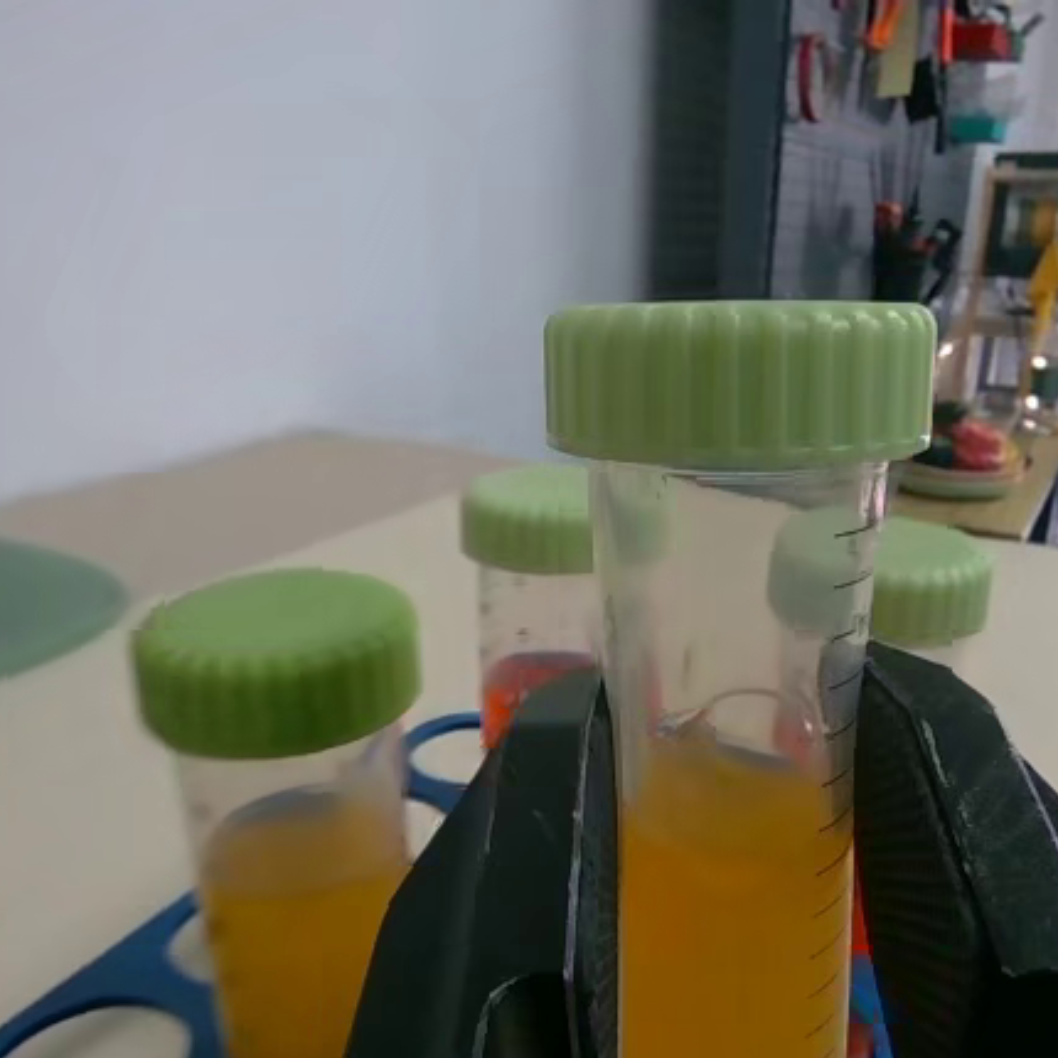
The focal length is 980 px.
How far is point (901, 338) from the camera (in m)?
0.074
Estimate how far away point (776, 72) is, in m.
1.020
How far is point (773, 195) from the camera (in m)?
1.075
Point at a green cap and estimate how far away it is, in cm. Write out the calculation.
Position in the image: (279, 663)
Edge pixels: (135, 682), (416, 647)
Size in the image = √((416 - 135)² + (682 - 647)²) = 283 px
Physical size ≈ 3.4 cm
Distance from the camera = focal length × physical size / size in the image = 980 × 3.4 / 283 = 11.8 cm
